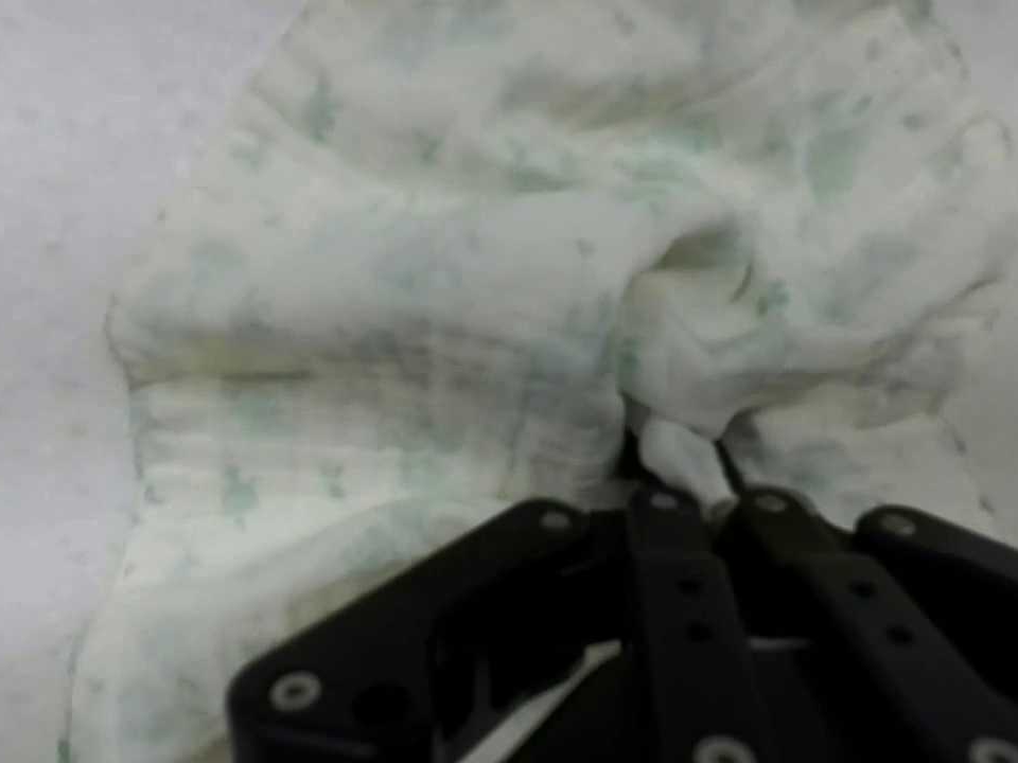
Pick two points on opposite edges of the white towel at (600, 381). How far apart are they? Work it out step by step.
Actual span: about 17.1 cm
Edges: (126, 381), (955, 381)
Apparent span = 955 - 126 = 829 px
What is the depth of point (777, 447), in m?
0.152
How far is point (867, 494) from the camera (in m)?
0.154
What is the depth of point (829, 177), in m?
0.147
